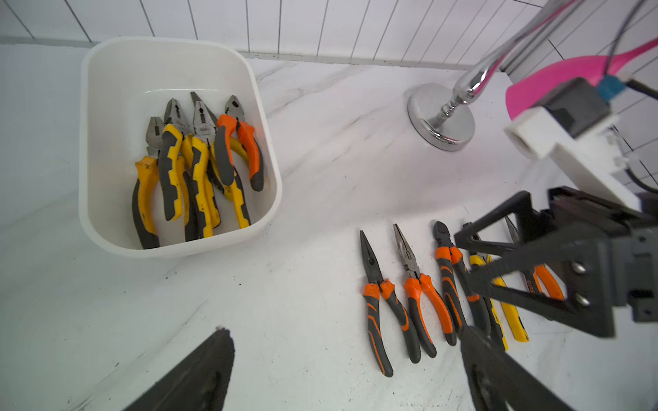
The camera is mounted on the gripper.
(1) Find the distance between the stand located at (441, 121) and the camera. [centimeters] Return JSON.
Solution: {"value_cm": 44.9}
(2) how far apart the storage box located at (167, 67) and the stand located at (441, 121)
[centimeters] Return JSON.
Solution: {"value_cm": 44.7}
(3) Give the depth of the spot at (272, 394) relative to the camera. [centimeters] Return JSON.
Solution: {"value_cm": 23.3}
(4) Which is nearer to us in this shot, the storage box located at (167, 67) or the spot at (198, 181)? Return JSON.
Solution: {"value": "spot at (198, 181)"}
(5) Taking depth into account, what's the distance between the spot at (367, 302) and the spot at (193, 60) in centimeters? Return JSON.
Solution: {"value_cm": 37.3}
